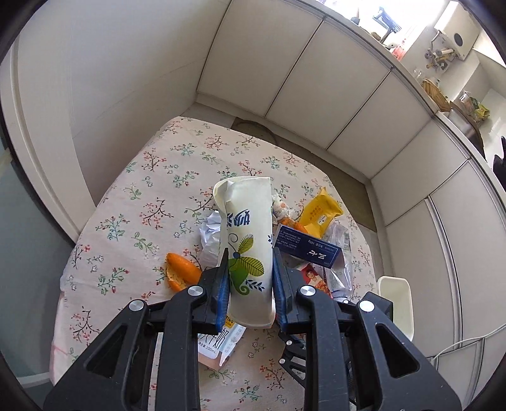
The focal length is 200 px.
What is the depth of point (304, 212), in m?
0.394
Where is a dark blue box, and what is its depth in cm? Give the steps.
Pixel: (303, 246)
Endpoints: (301, 259), (310, 235)
Apparent span = √((310 - 301)² + (259 - 235)²) = 26 px
Actual span ≈ 4.0 cm
Depth = focal length · actual span / apparent span = 200 · 4.0 / 26 = 30.8 cm
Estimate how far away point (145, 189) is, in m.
0.299
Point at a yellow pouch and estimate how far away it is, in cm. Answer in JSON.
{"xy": [322, 209], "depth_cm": 40.7}
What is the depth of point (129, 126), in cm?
44.4
